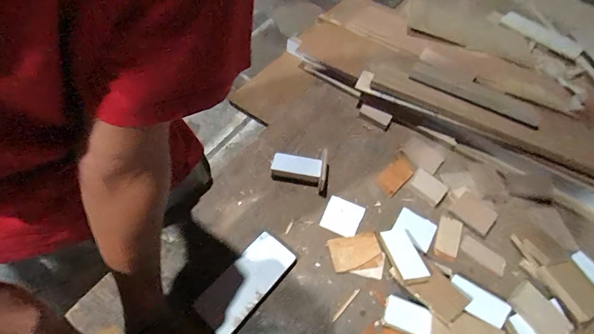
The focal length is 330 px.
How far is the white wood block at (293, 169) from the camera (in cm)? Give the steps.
Edge pixels: (271, 163), (321, 171)
Physical size: about 10.1 cm
Size in pixels = sqrt((321 - 271)^2 + (171 - 163)^2) = 51 px
Distance from the camera = focal length * physical size / size in pixels = 330 * 10.1 / 51 = 65.4 cm
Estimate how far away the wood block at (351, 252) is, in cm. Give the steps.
Edge pixels: (330, 259), (379, 244)
Physical size: about 9.2 cm
Size in pixels = sqrt((379 - 330)^2 + (259 - 244)^2) = 51 px
Distance from the camera = focal length * physical size / size in pixels = 330 * 9.2 / 51 = 59.5 cm
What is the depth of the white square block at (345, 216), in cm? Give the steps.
Edge pixels: (324, 210), (359, 224)
Physical size: about 7.3 cm
Size in pixels = sqrt((359 - 324)^2 + (224 - 210)^2) = 38 px
Distance from the camera = focal length * physical size / size in pixels = 330 * 7.3 / 38 = 63.4 cm
